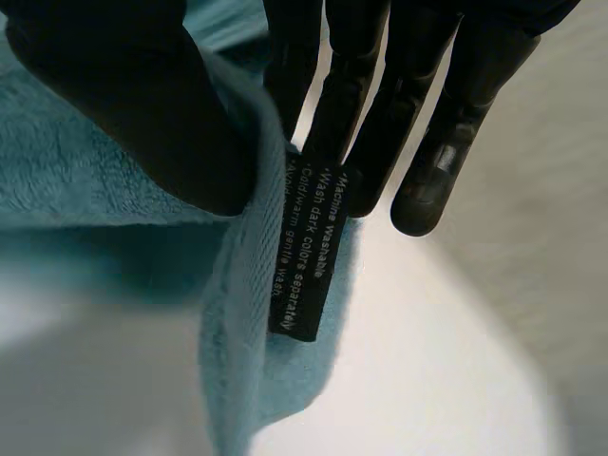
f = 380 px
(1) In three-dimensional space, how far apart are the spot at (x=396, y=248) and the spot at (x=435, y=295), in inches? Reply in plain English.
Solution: Somewhere around 3 inches.
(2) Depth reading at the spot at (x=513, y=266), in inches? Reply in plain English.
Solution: Estimated at 23 inches.
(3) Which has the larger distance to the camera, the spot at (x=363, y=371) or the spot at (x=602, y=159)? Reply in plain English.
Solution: The spot at (x=602, y=159), it's more distant.
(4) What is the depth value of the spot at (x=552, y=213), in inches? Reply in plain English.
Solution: Roughly 22 inches from the viewpoint.
